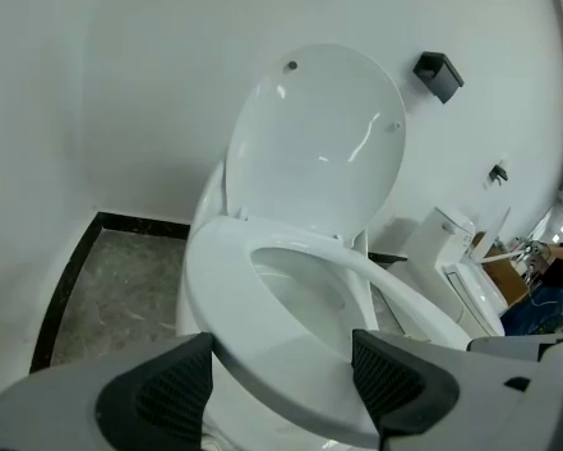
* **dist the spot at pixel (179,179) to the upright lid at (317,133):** 0.534 m
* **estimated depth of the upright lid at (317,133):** 0.360 m
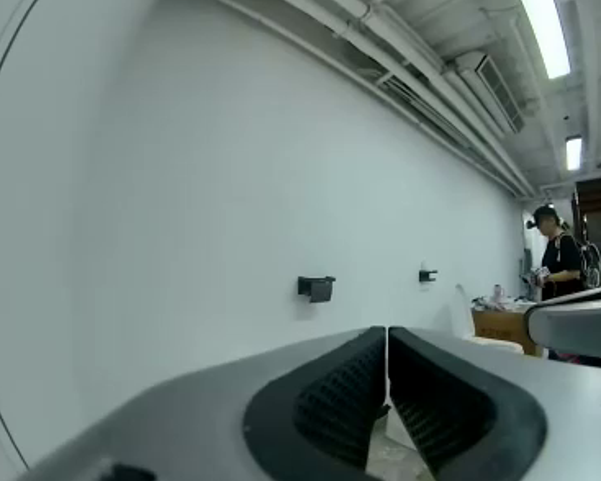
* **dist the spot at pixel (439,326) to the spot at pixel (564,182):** 3.924 m
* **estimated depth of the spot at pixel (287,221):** 1.313 m
